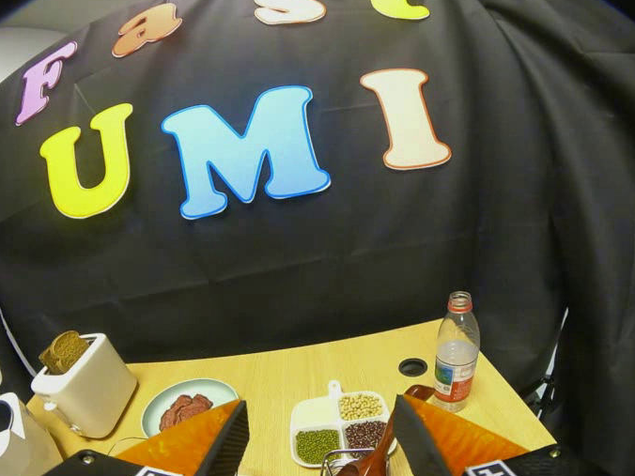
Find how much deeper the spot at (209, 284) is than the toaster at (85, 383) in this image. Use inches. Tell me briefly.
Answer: Around 13.1 inches deeper.
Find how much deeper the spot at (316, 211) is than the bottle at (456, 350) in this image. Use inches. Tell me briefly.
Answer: Around 14.1 inches deeper.
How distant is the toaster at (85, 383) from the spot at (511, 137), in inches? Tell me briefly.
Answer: Estimated: 43.2 inches.
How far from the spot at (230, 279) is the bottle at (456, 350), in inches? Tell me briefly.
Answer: Around 21.0 inches, point to point.
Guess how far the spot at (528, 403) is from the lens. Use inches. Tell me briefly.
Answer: Close to 24.4 inches.
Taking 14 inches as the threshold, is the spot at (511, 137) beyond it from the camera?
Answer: Yes.
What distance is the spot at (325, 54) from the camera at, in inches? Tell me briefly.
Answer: 24.6 inches or so.
